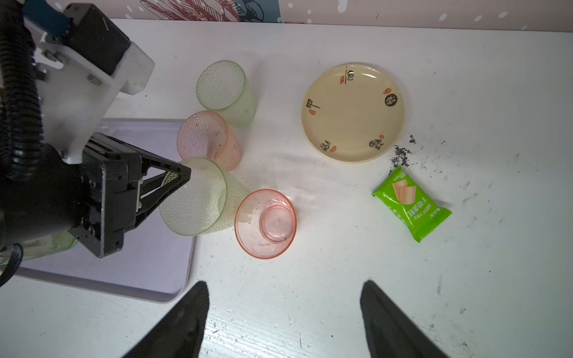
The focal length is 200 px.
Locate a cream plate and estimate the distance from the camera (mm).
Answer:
[353, 111], 317 mm

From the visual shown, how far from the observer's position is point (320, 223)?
0.294 m

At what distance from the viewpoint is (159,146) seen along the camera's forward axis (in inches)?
14.36

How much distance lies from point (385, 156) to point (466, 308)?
19.9 cm

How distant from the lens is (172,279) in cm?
31.0

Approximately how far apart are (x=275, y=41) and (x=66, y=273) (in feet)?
1.730

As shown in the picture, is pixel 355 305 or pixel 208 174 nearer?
pixel 208 174

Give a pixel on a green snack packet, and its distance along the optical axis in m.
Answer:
[409, 204], 0.262 m

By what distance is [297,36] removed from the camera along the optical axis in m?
0.367

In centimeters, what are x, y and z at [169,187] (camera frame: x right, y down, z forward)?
(-12.0, 1.1, 20.8)

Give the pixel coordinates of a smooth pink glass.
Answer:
(266, 223)

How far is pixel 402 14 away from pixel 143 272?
1.898 feet

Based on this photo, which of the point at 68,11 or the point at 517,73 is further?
the point at 517,73

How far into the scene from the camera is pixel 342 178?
0.302 m

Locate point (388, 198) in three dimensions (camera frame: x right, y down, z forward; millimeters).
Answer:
(139, 29, 272)

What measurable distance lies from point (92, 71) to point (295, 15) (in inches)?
14.31

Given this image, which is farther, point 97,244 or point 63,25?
point 97,244

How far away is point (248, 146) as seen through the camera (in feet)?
1.110

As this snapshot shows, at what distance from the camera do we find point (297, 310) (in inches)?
10.84

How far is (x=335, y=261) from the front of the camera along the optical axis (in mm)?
280

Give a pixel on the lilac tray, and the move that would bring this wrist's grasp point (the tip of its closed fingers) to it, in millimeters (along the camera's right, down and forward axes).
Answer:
(139, 257), offset (-236, 74, 231)
